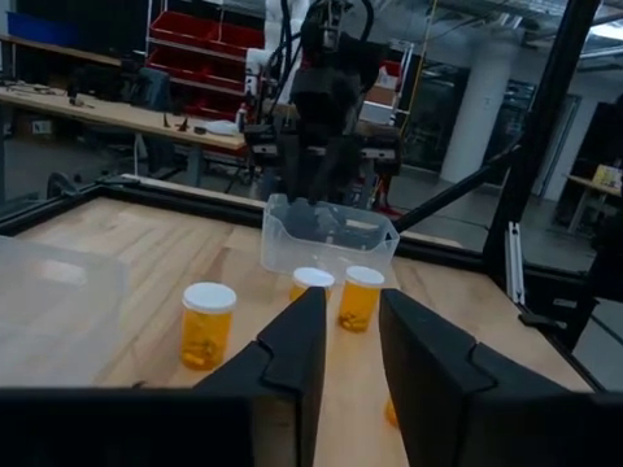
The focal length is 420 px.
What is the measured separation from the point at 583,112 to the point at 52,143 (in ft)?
18.249

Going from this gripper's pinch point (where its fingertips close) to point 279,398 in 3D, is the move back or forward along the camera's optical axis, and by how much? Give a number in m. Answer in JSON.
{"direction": "back", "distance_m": 0.055}

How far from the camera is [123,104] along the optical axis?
2.473 meters

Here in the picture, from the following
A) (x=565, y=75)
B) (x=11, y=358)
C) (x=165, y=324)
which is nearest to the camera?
(x=11, y=358)

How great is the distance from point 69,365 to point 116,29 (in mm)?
3797

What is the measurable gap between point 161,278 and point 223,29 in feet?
10.913

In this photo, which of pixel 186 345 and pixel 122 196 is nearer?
pixel 186 345

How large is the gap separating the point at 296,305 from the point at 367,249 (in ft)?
1.802

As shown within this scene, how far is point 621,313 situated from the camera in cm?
306.5

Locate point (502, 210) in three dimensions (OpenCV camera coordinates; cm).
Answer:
(34.6, -4.1, 75.0)

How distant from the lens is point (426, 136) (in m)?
4.982

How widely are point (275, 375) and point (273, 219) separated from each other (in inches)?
19.75

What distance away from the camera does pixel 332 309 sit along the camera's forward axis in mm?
538

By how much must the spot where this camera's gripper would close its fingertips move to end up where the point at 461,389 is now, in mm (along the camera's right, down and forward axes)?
(9, 2, -50)

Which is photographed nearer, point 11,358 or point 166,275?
point 11,358

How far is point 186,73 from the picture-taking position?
3.221m

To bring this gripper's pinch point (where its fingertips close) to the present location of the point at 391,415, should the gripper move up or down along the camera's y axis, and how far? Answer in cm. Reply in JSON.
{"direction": "down", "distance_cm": 14.1}

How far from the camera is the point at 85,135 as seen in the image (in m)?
3.680

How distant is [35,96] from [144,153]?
0.792 metres

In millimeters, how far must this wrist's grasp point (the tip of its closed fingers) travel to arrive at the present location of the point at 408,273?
612

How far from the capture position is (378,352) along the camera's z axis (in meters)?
0.465

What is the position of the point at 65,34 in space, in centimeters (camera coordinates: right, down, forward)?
(-179.3, -145.4, 308.3)

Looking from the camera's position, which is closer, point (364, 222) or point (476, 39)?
point (364, 222)

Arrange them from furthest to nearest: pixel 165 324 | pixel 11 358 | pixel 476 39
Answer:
pixel 476 39 > pixel 165 324 > pixel 11 358

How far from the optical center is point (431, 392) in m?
0.071

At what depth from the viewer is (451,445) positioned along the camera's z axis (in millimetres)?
64

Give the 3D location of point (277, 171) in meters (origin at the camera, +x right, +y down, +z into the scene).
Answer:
(-0.041, -0.074, 0.509)
